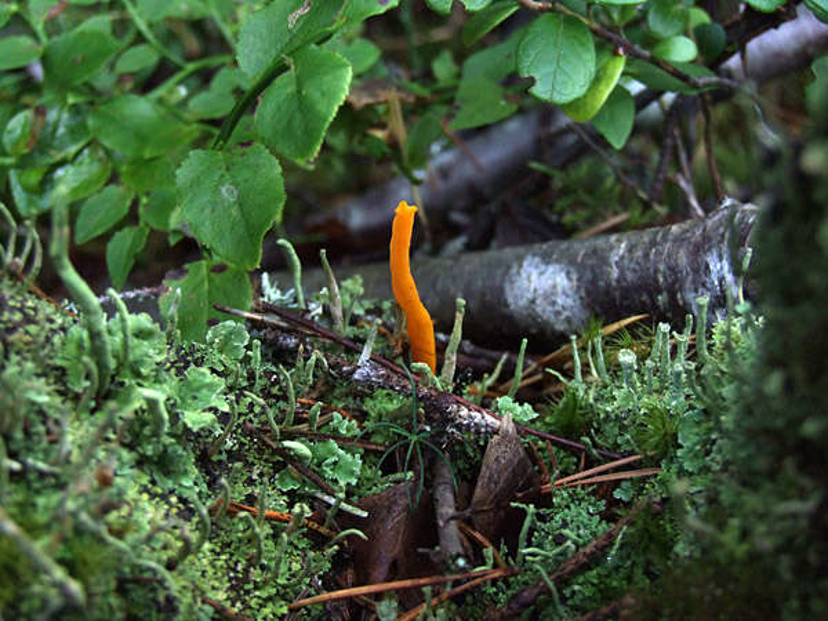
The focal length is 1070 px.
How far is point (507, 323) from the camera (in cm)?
30.9
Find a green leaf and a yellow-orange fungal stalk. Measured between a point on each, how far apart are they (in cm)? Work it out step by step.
Green leaf: pixel (232, 200), depth ≈ 24.5 cm
Yellow-orange fungal stalk: pixel (410, 289), depth ≈ 24.9 cm
Offset across the image ≈ 4.6 cm
Depth offset = 24.9 - 24.5 = 0.4 cm
Distance = √(offset across the image² + depth offset²) = √(4.6² + 0.4²) = 4.6 cm
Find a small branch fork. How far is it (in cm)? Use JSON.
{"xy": [400, 382], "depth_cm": 23.9}
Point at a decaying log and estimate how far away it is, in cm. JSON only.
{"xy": [580, 280], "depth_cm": 29.4}
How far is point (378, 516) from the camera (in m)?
0.229
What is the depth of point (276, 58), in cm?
25.0
